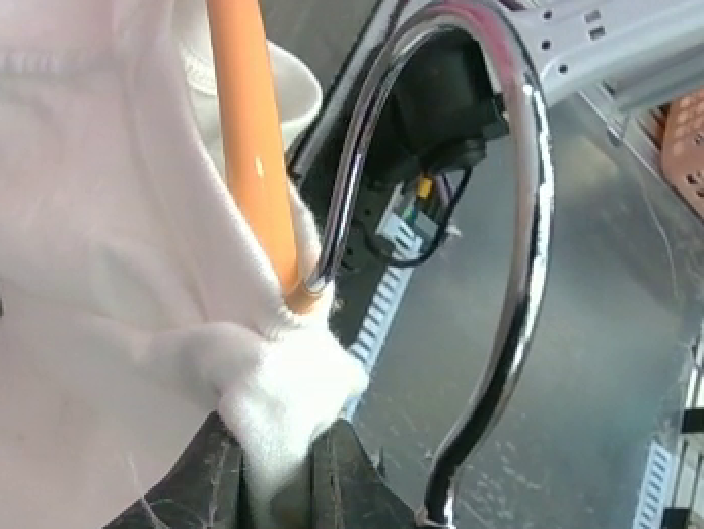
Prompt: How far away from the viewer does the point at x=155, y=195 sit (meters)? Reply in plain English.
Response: The point at x=155, y=195 lies at roughly 0.177 m from the camera.

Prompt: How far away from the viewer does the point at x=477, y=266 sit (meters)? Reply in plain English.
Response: The point at x=477, y=266 lies at roughly 0.708 m from the camera.

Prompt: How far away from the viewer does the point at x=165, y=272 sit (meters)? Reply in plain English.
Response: The point at x=165, y=272 lies at roughly 0.171 m from the camera.

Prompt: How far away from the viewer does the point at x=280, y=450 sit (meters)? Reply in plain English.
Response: The point at x=280, y=450 lies at roughly 0.120 m from the camera.

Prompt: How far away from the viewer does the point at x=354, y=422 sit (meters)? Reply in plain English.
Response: The point at x=354, y=422 lies at roughly 0.585 m from the camera.

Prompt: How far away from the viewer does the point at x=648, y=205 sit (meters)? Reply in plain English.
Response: The point at x=648, y=205 lies at roughly 0.896 m from the camera.

